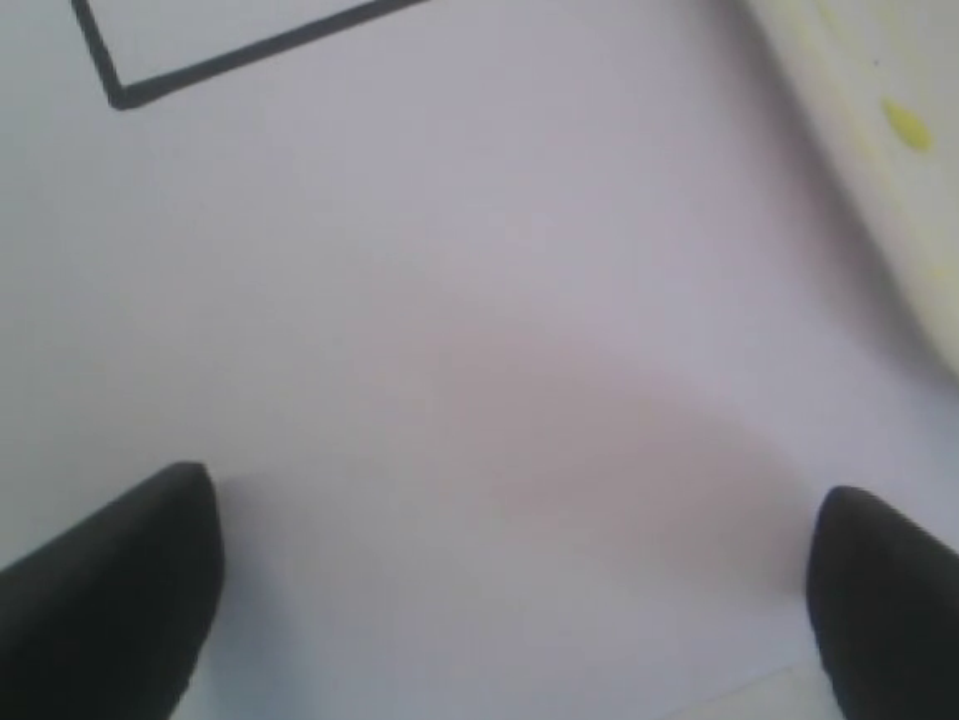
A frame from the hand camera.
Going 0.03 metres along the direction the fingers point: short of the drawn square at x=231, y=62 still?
Yes
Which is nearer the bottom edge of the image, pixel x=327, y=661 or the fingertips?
Pixel x=327, y=661
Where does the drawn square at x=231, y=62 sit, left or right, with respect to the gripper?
Left
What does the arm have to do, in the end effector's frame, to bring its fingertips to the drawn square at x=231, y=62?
Left: 0.048 metres, up: 0.071 metres and forward: 0.043 metres
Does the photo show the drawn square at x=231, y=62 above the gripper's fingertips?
Yes
